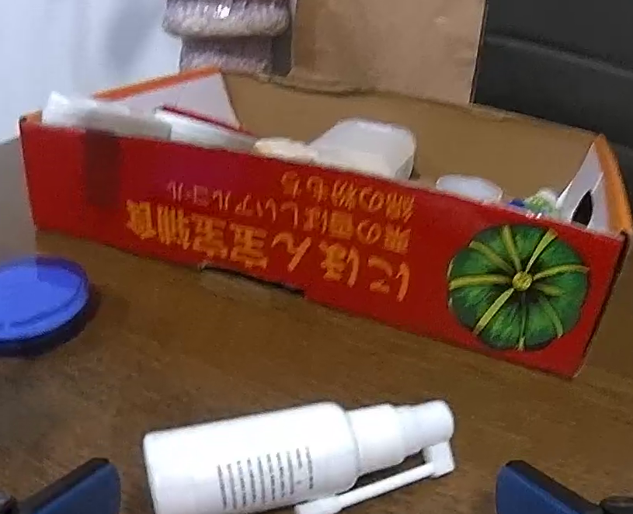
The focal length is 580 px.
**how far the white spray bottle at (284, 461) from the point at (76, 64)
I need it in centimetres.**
84.7

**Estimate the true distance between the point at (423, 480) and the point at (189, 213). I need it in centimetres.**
17.4

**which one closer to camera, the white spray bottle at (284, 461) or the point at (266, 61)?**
white spray bottle at (284, 461)

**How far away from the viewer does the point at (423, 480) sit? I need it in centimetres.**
18.3

